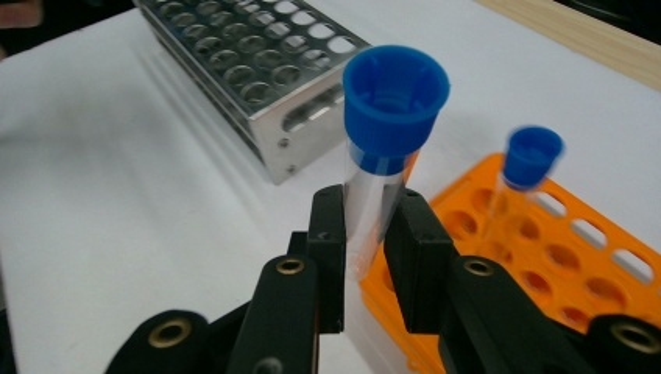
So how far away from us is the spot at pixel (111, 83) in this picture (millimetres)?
352 millimetres
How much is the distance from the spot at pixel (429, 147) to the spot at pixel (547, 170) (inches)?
6.6 inches
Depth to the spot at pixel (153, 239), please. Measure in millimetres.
250 millimetres
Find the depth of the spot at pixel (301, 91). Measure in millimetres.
215 millimetres
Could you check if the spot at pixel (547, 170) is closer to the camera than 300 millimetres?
yes
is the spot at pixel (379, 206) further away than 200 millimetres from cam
no
